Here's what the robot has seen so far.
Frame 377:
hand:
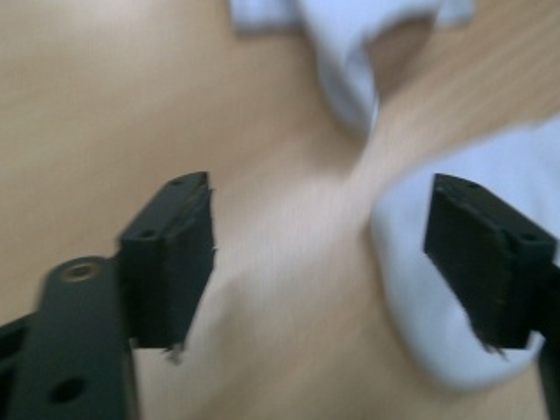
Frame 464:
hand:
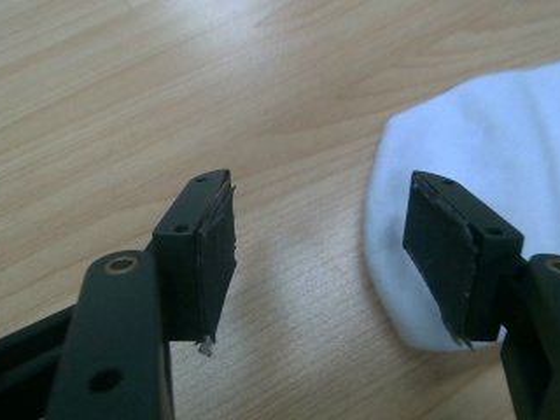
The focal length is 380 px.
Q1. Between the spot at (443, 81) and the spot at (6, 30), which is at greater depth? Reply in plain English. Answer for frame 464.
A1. From the camera's viewpoint, the farther of the spot at (443, 81) and the spot at (6, 30) is the spot at (6, 30).

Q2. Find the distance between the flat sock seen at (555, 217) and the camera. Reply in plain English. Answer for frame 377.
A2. The flat sock seen at (555, 217) has a depth from the camera of 0.154 meters.

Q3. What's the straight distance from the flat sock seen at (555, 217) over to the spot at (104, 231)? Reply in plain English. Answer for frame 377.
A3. From the flat sock seen at (555, 217) to the spot at (104, 231) it is 0.183 meters.

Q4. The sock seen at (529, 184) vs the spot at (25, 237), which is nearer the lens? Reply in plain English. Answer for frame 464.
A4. Of the sock seen at (529, 184) and the spot at (25, 237), the lower depth value goes to the sock seen at (529, 184).

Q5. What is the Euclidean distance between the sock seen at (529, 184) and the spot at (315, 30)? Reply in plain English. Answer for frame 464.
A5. The vector from the sock seen at (529, 184) to the spot at (315, 30) has a length of 0.107 meters.

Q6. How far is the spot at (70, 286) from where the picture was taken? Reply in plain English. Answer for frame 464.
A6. The photo places the spot at (70, 286) at a depth of 0.131 meters.

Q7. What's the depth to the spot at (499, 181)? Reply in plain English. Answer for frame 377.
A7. Relative to the camera, the spot at (499, 181) sits at a depth of 0.161 meters.

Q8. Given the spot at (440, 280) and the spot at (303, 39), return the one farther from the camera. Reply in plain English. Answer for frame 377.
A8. When the spot at (440, 280) and the spot at (303, 39) are compared by camera distance, the farther is the spot at (303, 39).

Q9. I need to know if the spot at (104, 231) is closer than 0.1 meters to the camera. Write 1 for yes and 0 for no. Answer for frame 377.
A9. 0

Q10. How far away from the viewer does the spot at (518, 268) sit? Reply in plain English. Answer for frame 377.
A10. The camera sees the spot at (518, 268) at a depth of 0.072 meters.

